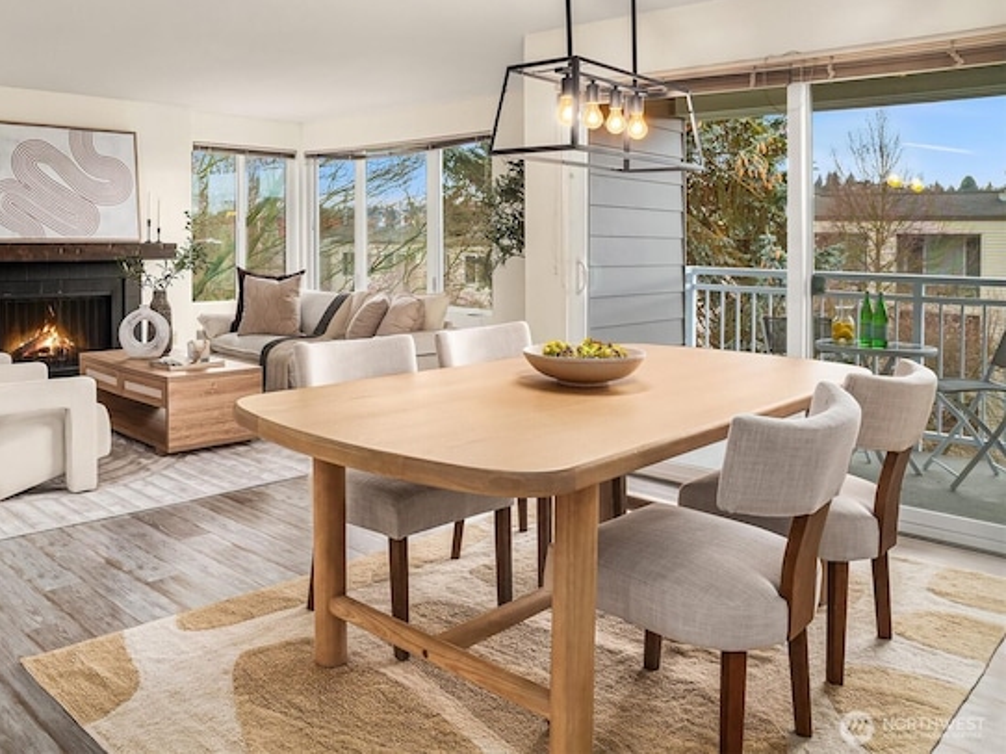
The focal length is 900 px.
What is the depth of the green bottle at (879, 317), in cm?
406.2
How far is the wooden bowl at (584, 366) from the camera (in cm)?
265.4
